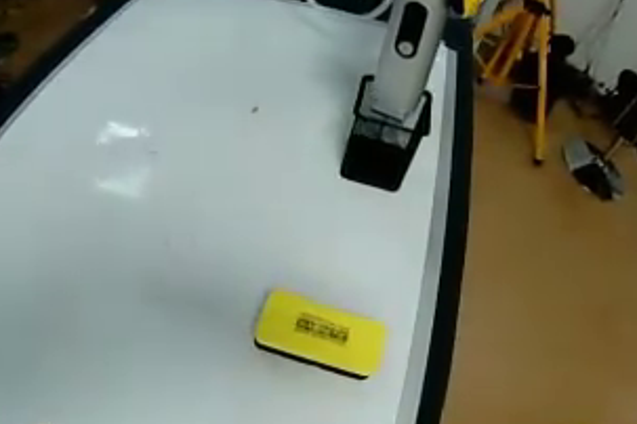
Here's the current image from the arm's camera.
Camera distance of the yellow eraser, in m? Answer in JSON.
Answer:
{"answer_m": 0.376}
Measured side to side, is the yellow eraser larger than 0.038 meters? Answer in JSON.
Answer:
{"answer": true}
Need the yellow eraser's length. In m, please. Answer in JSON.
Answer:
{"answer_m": 0.111}
